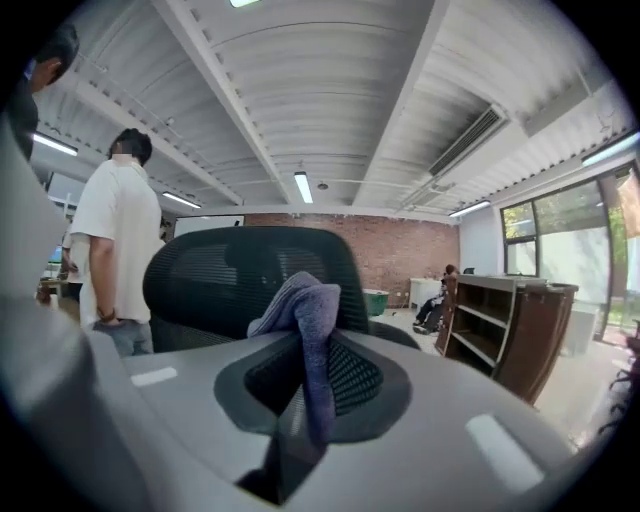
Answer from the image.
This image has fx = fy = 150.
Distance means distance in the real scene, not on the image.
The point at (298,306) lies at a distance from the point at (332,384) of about 6.1cm.
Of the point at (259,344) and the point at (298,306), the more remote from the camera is the point at (298,306).
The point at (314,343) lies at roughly 8.8cm from the camera.
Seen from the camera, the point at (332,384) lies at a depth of 8.4cm.
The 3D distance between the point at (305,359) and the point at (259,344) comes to 3.6cm.
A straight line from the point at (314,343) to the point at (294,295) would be 3.4cm long.
